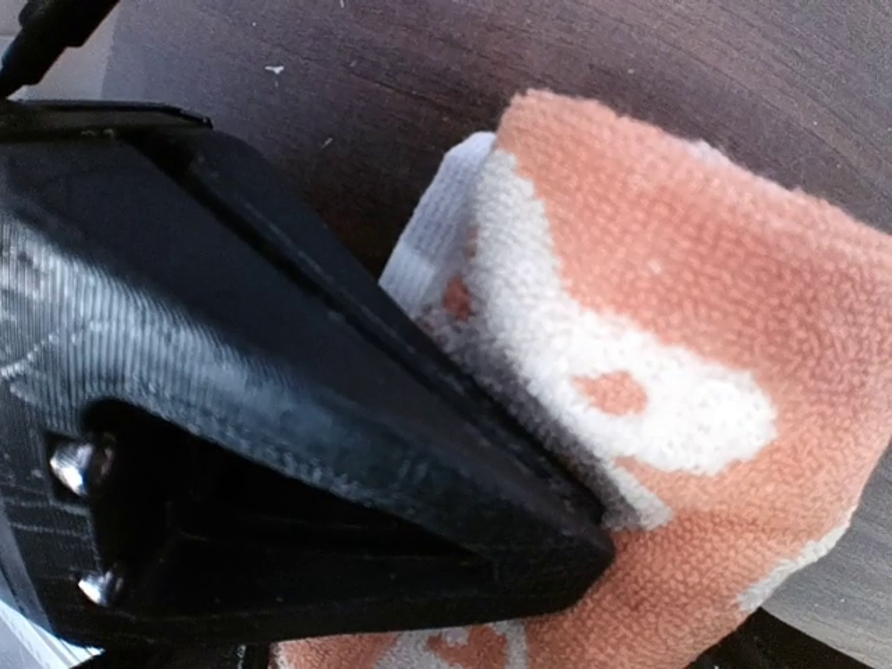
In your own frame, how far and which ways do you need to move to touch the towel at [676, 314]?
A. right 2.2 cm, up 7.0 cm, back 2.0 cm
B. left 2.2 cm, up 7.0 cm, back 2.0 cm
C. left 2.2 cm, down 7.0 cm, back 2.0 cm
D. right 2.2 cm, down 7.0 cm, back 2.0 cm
A. right 2.2 cm, up 7.0 cm, back 2.0 cm
